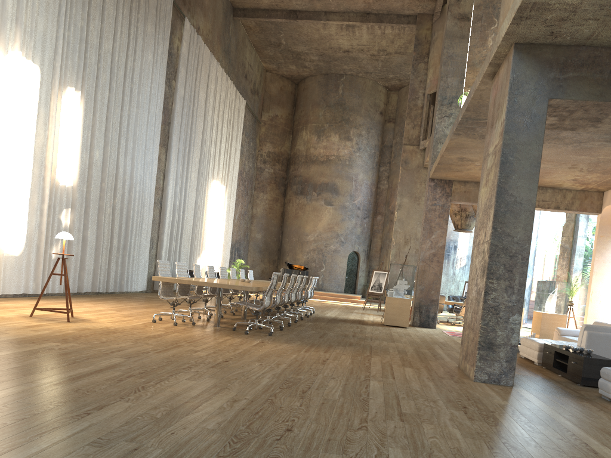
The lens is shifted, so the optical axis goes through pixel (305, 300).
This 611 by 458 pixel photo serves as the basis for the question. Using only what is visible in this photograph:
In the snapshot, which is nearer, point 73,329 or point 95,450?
point 95,450

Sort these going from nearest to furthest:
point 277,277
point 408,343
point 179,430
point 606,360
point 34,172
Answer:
point 179,430 → point 606,360 → point 277,277 → point 408,343 → point 34,172

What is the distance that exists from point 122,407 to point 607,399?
5.07m

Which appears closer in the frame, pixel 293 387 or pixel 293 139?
pixel 293 387

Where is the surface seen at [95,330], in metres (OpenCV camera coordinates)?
(-2.80, 0.40, 6.99)

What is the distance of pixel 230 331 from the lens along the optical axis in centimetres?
844

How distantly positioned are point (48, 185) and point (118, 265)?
11.6ft

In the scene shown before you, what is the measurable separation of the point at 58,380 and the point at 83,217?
882 centimetres

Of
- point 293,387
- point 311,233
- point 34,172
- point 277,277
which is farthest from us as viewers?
point 311,233

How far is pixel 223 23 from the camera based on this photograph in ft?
66.7

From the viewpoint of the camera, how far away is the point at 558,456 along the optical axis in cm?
344

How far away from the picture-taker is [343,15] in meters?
20.8

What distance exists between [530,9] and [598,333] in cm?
500

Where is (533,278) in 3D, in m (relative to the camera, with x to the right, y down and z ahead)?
(13.55, -1.25, 31.13)

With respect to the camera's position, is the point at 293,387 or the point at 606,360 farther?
the point at 606,360

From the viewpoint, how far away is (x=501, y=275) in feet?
19.6

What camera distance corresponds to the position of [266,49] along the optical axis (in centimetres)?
2500

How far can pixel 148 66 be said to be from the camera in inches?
563

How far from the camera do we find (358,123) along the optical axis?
89.3 ft

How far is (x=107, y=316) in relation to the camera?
28.3 ft

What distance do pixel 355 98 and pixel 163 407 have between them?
2622 cm

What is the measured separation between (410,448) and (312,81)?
27325 millimetres

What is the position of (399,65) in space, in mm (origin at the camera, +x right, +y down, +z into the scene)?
(4513, -11270, 25179)
